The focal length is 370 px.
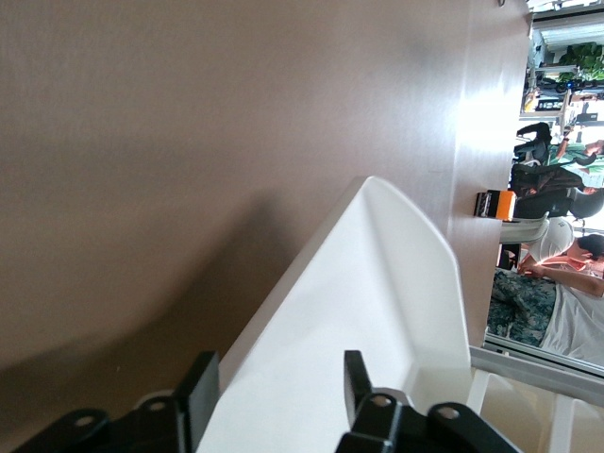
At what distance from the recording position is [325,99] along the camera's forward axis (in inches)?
12.79

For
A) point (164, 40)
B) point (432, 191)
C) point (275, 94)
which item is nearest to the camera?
point (164, 40)

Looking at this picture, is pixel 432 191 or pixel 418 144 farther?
pixel 432 191

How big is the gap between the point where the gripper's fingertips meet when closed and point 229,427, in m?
0.060

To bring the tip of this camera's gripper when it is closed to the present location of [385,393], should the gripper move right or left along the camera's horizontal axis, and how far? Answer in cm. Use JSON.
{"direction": "right", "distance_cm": 3.7}

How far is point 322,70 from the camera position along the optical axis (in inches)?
12.36

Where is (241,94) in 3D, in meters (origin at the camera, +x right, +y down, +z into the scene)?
(-0.043, -0.091, 0.245)

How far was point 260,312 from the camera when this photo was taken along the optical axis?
19.1 centimetres

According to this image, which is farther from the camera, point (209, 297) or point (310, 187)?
point (310, 187)

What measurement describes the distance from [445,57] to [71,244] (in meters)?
0.589

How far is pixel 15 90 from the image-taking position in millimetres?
148

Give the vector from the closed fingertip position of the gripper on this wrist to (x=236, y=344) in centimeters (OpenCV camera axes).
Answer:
(-2.3, -0.6, 1.4)

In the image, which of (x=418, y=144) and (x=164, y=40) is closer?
(x=164, y=40)

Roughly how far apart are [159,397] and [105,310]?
0.315ft

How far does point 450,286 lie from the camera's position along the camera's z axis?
1.051 ft

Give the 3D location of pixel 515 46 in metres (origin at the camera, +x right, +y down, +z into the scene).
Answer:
(0.610, -0.532, 1.048)

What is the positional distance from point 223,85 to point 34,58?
0.339ft

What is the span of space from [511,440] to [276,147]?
35.1cm

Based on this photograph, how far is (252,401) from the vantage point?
0.208 metres

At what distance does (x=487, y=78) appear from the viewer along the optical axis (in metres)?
0.825

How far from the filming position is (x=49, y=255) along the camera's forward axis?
16.7 cm

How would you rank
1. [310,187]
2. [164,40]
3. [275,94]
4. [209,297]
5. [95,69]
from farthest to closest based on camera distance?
[310,187]
[275,94]
[209,297]
[164,40]
[95,69]

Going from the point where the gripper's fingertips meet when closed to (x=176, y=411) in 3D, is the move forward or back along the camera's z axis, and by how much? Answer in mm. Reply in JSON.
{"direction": "back", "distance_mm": 51}

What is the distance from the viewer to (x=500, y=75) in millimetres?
937

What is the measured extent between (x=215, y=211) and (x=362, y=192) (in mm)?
102

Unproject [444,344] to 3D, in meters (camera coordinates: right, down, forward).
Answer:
(0.138, 0.113, 0.358)

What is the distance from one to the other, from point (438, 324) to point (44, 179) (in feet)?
1.067
